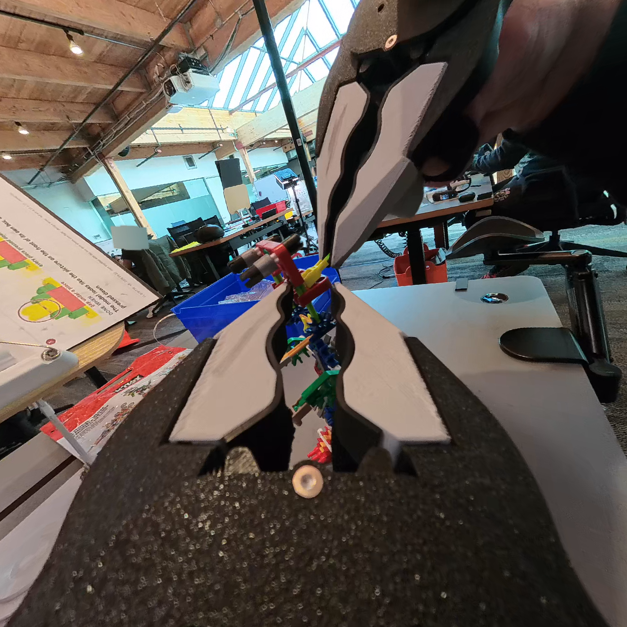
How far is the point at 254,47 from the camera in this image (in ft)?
15.89

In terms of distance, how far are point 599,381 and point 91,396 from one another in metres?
0.79

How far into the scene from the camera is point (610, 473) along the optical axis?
0.604ft

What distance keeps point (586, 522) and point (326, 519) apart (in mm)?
231

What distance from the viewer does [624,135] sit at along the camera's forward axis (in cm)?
16.2

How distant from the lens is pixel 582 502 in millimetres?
176

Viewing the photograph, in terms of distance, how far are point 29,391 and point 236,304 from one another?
268mm

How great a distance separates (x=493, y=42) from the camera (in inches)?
4.20

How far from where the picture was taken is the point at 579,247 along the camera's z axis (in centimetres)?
179.8

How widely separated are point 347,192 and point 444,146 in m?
0.05

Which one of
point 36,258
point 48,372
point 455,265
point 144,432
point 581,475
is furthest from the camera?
point 455,265

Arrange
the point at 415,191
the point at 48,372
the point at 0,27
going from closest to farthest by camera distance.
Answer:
the point at 415,191, the point at 48,372, the point at 0,27

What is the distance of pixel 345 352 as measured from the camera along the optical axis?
0.10 m

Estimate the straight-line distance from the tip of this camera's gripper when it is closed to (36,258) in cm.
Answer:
34.1

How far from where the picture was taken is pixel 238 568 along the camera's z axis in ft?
0.13

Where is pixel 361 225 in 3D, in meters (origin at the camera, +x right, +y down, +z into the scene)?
(0.025, -0.047, 0.140)

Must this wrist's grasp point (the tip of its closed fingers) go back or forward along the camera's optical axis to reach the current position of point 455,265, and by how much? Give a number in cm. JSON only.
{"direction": "forward", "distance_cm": 208.7}

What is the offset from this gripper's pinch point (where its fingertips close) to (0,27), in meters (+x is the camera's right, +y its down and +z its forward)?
(-3.354, -3.048, 2.670)

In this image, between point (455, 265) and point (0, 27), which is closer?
point (455, 265)

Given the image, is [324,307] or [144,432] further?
[324,307]

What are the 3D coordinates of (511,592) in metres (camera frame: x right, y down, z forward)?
(0.029, 0.041, 0.039)

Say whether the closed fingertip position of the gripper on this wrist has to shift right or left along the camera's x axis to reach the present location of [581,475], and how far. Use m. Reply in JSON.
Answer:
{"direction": "right", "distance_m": 0.192}

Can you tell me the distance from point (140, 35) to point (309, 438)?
16.144 feet

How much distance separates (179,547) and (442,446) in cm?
5.6

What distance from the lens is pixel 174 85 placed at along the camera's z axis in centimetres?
355.3

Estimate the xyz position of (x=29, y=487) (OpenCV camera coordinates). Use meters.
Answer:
(-0.379, 0.232, 0.351)

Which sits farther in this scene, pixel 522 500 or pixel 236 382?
pixel 236 382
